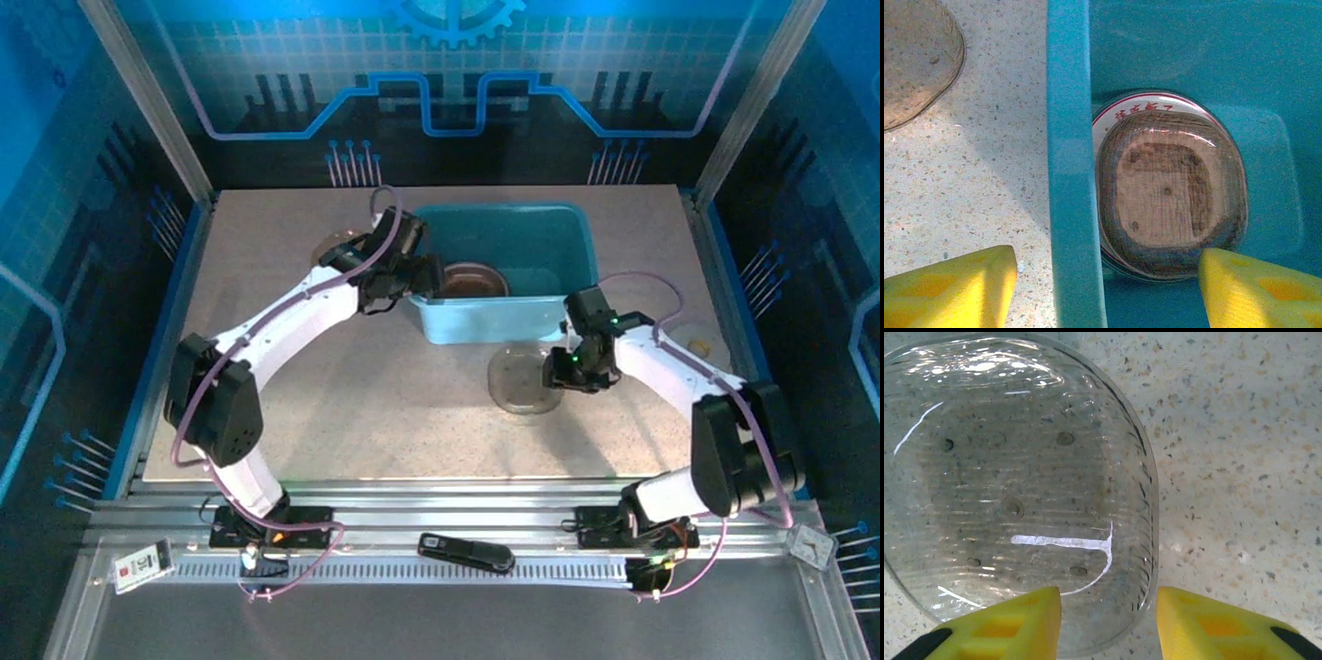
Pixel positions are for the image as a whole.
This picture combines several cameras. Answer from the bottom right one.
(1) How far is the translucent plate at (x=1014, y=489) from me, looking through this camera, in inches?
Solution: Approximately 5.2 inches.
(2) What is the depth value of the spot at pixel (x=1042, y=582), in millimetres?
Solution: Approximately 145 millimetres.
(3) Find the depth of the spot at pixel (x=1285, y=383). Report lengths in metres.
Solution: Approximately 0.092 metres.
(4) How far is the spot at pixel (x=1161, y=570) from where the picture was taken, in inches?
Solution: Approximately 4.9 inches.
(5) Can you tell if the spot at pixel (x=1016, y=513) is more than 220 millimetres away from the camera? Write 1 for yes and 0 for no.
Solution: 0
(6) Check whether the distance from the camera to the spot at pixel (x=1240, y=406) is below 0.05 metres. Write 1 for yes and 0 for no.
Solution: 0
